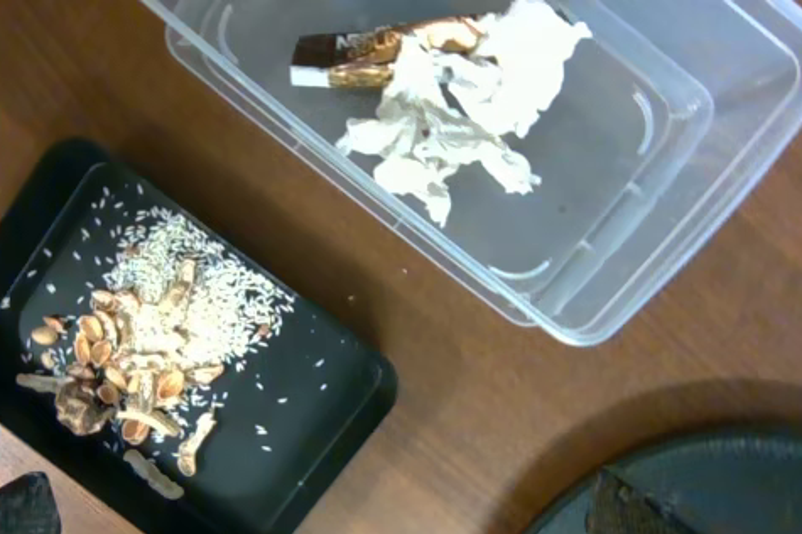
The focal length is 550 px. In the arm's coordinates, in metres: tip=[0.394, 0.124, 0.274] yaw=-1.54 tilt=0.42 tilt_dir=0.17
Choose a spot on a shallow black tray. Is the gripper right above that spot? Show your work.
Shallow black tray: pixel (227, 526)
Spot straight below the gripper: (352, 341)
Gap right in the picture ~ -0.087 m
Gap up in the picture ~ -0.134 m
Picture right, in the arm's axes = (cos(yaw), sin(yaw)) = (cos(-1.54), sin(-1.54)) = (0.031, -1.000)
Picture up, in the arm's axes = (-sin(yaw), cos(yaw)) = (1.000, 0.031)
Move = gap right * picture right + gap up * picture up = -0.087 * (0.031, -1.000) + (-0.134) * (1.000, 0.031) = (-0.137, 0.083) m
Target = tip + move = (0.394, 0.124) + (-0.137, 0.083) = (0.257, 0.207) m
Distance to move = sqrt((-0.137)**2 + 0.083**2) = 0.160 m
Lined up (within 0.02 m)? 0.160 >= 0.02, so no
